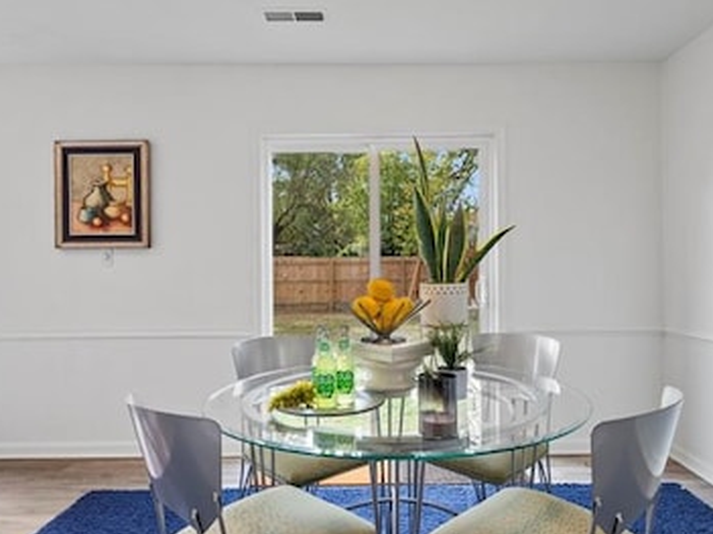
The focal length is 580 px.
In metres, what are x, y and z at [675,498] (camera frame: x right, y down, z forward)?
(1.59, 1.15, 2.83)

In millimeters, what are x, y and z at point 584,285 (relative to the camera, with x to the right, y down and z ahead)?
(1425, 115, 3585)

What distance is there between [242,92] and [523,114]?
1.75 meters

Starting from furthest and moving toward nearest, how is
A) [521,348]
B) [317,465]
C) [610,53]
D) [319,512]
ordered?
1. [610,53]
2. [521,348]
3. [317,465]
4. [319,512]

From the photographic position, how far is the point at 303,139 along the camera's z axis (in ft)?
12.1

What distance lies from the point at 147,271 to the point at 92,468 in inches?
47.4

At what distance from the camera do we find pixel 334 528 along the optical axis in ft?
5.20

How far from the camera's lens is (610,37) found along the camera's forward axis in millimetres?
3157

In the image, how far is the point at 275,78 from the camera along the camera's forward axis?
3639 mm

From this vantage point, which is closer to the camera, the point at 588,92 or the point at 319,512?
the point at 319,512

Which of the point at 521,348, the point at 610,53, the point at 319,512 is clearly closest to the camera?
the point at 319,512

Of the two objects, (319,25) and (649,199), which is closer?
(319,25)

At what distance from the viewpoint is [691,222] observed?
323cm

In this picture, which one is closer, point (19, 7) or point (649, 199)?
point (19, 7)

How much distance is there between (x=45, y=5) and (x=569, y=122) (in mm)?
2918

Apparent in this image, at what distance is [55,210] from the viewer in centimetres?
366

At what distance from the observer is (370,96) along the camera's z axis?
362 cm

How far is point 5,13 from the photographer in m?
2.90

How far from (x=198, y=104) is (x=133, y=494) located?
2.28m

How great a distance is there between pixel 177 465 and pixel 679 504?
8.30 feet

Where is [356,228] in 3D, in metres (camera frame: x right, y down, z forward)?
(0.01, -0.25, 3.73)

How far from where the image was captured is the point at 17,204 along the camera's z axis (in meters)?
3.69

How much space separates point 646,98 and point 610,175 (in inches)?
20.9
